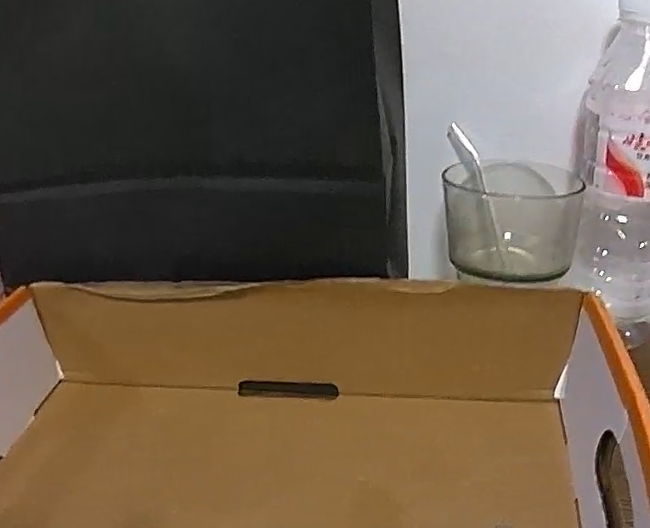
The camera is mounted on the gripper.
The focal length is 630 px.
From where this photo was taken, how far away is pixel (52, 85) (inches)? 13.0 inches
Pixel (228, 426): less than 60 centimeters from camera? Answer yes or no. Yes
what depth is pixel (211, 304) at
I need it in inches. 13.4 inches
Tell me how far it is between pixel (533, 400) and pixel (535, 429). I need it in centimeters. 2.4 centimeters
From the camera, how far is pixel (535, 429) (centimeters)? 30.8 centimeters
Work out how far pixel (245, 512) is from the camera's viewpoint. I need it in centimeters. 27.2 centimeters
